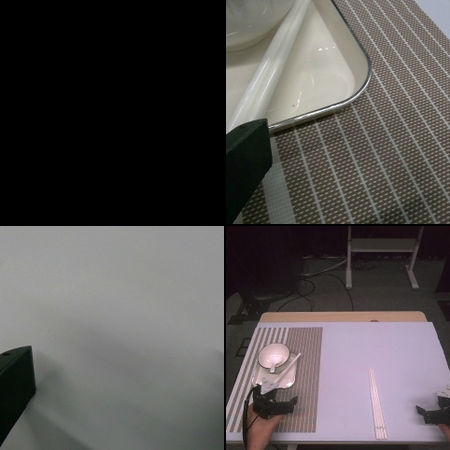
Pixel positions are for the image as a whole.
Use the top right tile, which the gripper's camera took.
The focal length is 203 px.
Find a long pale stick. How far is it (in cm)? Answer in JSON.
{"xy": [269, 79], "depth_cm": 12.0}
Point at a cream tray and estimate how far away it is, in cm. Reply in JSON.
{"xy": [340, 74], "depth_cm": 14.1}
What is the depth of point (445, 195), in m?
0.11
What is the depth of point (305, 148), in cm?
11.5
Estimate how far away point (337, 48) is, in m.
0.15
